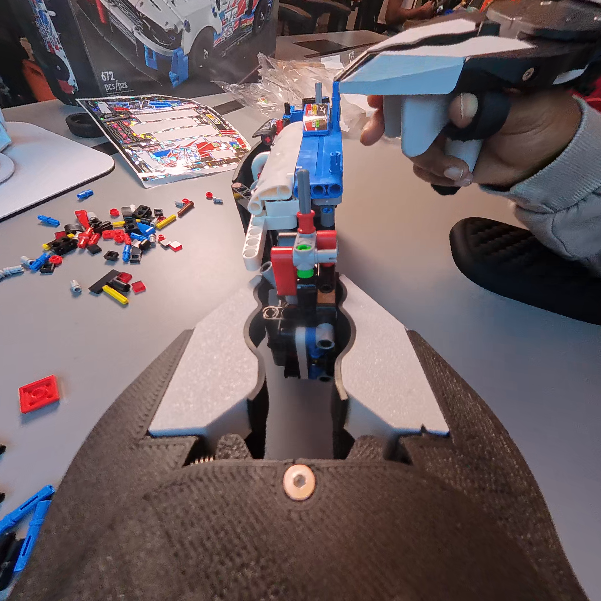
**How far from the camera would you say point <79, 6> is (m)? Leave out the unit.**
0.319

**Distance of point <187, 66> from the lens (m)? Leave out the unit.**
0.448

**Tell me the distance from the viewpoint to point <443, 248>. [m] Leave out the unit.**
0.318

